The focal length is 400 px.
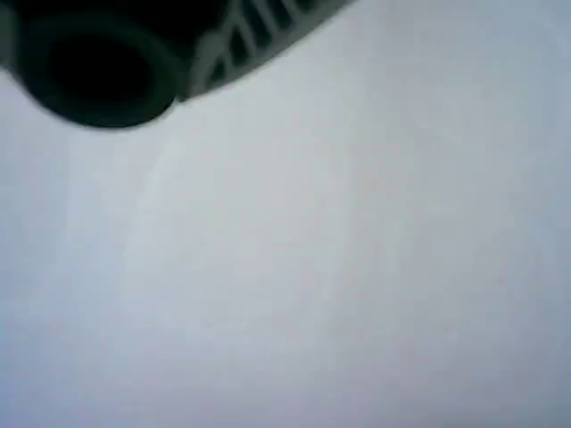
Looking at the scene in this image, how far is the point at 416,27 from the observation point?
224 mm

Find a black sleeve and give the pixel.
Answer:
(99,76)

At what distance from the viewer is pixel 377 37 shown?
226 millimetres
